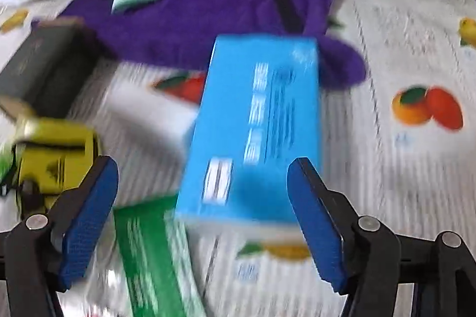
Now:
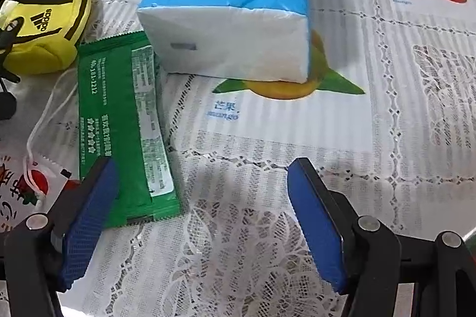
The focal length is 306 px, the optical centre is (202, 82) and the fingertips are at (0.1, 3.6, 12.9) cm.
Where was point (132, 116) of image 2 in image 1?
[172, 277]
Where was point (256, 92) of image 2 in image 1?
[272, 253]
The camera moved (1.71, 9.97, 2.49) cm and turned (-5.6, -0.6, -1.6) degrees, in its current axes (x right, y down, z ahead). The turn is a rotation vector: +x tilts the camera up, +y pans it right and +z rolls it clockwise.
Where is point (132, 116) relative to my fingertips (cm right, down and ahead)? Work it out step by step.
In image 1: (172, 277)
Lens distortion: too large to triangulate
Depth by eye ≈ 17.2 cm
Right of the camera = (x − centre x) × depth / focal length = (132 − 202) × 17.2 / 306 = -3.9 cm
Down from the camera = (y − centre y) × depth / focal length = (116 − 82) × 17.2 / 306 = 1.9 cm
Offset = (right, down, depth) − fingertips = (-3.9, 1.9, 17.2) − (0.1, 3.6, 12.9) = (-4.0, -1.7, 4.3) cm
Would closing now pinch that exact spot? no
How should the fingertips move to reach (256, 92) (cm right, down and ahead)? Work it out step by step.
In image 1: (272, 253)
Lens distortion: too large to triangulate
Depth by eye ≈ 17.4 cm
Right of the camera = (x − centre x) × depth / focal length = (256 − 202) × 17.4 / 306 = 3.1 cm
Down from the camera = (y − centre y) × depth / focal length = (92 − 82) × 17.4 / 306 = 0.6 cm
Offset = (right, down, depth) − fingertips = (3.1, 0.6, 17.4) − (0.1, 3.6, 12.9) = (3.0, -3.0, 4.5) cm
Would closing now pinch that exact spot? no
